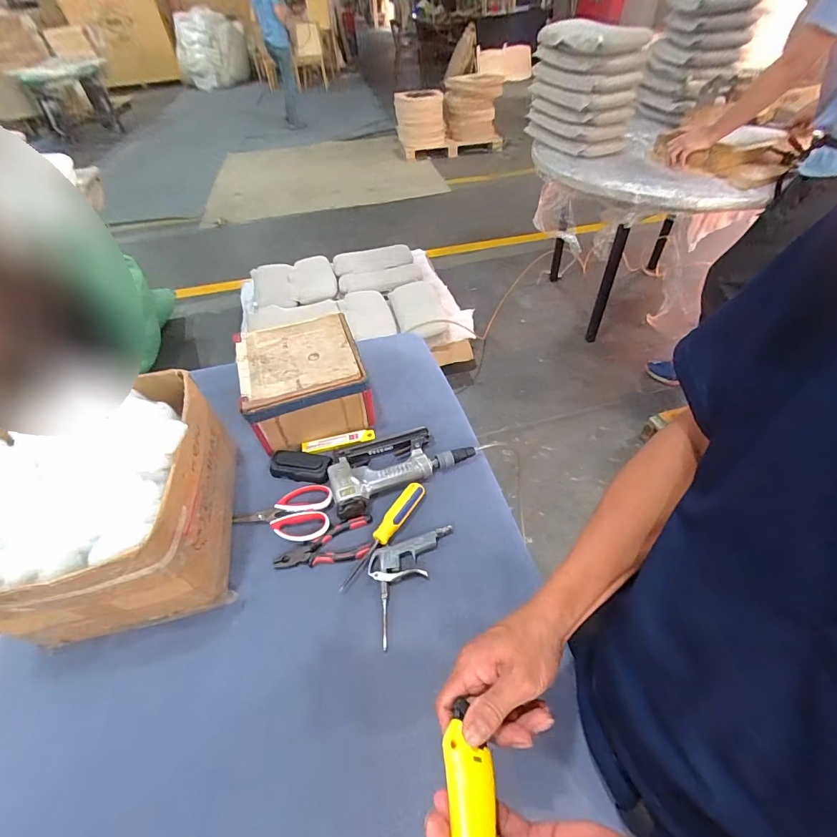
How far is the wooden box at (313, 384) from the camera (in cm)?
78.3
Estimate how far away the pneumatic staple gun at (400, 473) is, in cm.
71.5
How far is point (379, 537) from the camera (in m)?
0.62
